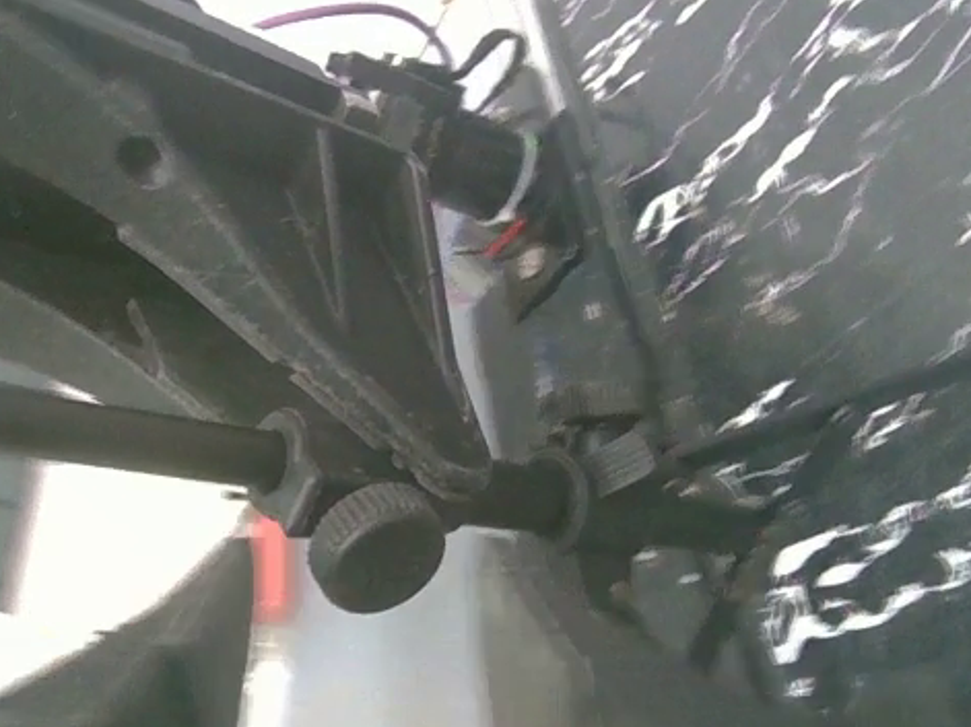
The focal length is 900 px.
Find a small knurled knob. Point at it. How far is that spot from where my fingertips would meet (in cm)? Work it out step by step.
Where the fingertips would meet: at (367, 548), depth ≈ 14.9 cm
Small knurled knob: at (380, 532), depth ≈ 14.2 cm
Forward = object depth - fingertip depth = 14.2 - 14.9 = -0.7 cm
Right of the fingertips ≈ 0.2 cm
Down from the fingertips ≈ -0.3 cm
Total distance = √(forward² + right² + down²) = √((-0.7)² + 0.2² + (-0.3)²) = 0.8 cm
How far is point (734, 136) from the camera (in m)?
0.414
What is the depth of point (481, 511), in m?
0.166
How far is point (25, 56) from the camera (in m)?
0.143
